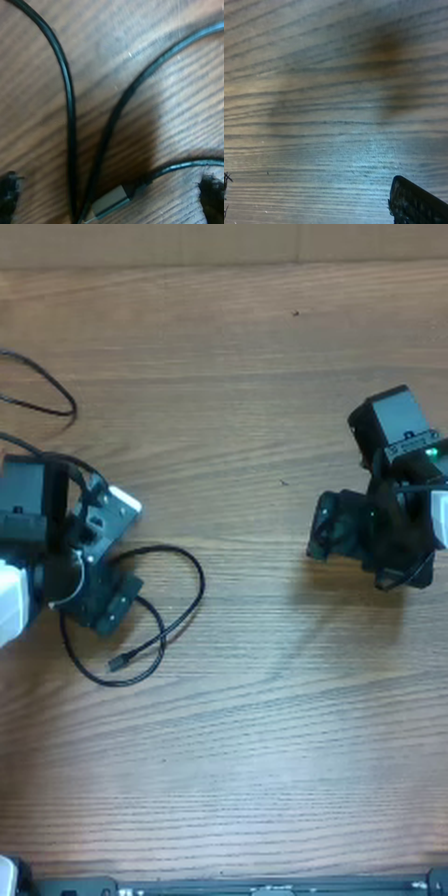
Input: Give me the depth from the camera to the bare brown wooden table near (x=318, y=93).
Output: 125 mm
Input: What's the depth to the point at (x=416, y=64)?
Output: 113 mm
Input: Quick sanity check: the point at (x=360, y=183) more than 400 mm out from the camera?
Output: no
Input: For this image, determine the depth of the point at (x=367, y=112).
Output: 126 mm
